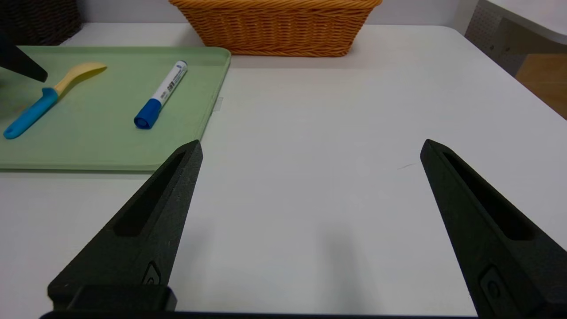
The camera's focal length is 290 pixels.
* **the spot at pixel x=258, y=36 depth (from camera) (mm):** 425
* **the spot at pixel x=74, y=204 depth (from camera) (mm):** 233
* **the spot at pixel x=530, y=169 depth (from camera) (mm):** 266
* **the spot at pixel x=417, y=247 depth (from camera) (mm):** 206
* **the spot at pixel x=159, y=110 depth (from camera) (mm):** 322
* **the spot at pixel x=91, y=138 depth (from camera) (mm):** 295
